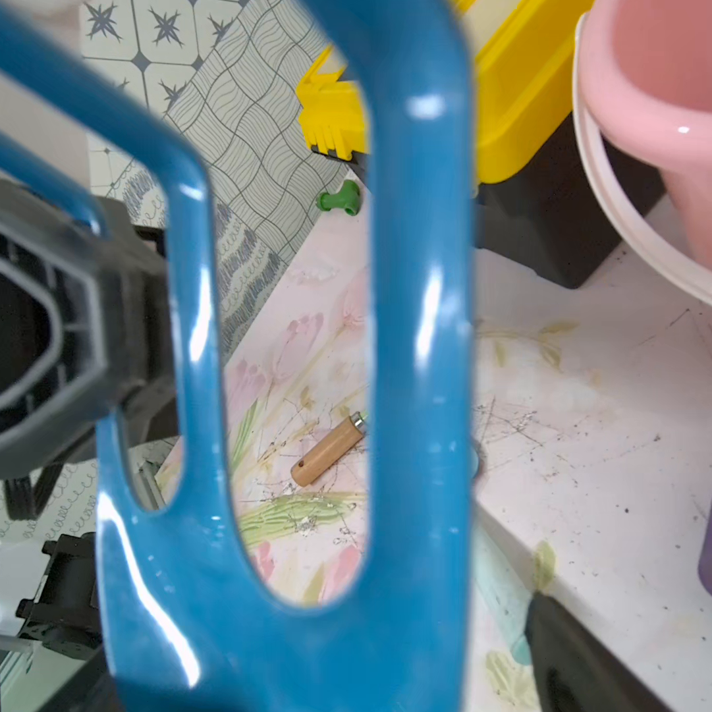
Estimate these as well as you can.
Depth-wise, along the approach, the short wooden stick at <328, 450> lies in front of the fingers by 28.2 cm.
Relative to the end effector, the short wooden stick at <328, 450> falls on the left.
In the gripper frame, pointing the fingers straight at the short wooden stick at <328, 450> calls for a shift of 1.6 cm to the left and 15.9 cm down.
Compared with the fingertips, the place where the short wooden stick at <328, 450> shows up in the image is higher.
